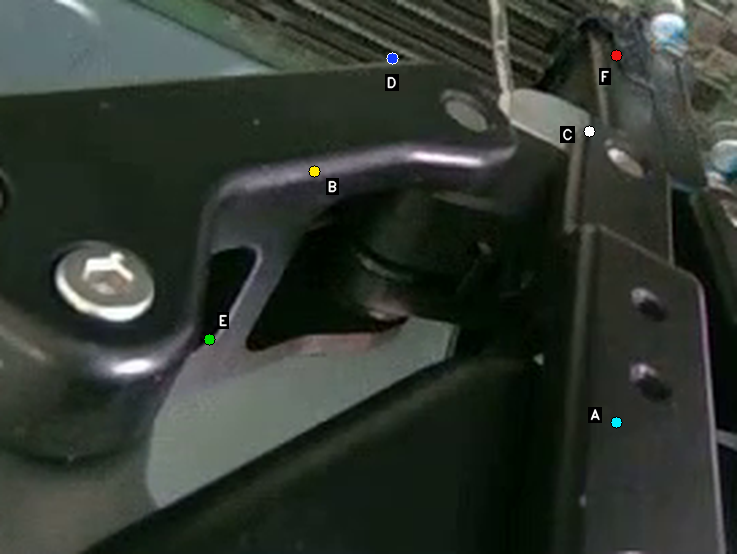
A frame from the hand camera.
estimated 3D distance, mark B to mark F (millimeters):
70
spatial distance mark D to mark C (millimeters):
106
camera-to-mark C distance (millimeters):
121
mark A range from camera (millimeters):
78
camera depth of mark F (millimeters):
150
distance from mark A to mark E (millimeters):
39
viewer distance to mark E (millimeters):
100
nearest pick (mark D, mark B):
mark B
